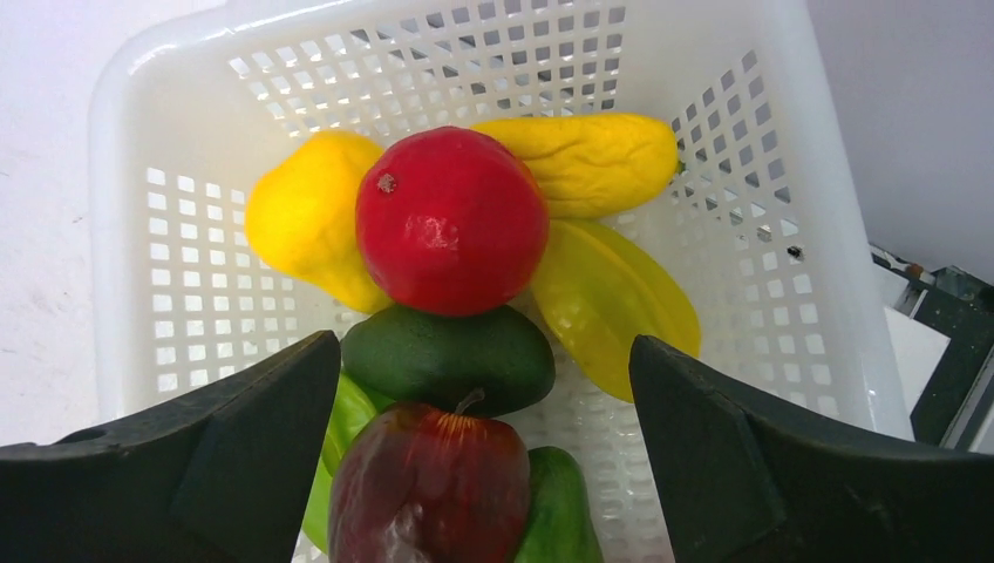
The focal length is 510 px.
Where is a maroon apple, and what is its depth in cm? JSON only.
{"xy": [428, 499], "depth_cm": 16.6}
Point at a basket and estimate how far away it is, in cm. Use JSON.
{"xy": [762, 235], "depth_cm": 19.6}
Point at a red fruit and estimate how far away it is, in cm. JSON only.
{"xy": [451, 221], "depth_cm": 17.8}
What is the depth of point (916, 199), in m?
0.259
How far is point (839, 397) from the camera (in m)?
0.163
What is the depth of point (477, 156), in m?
0.187
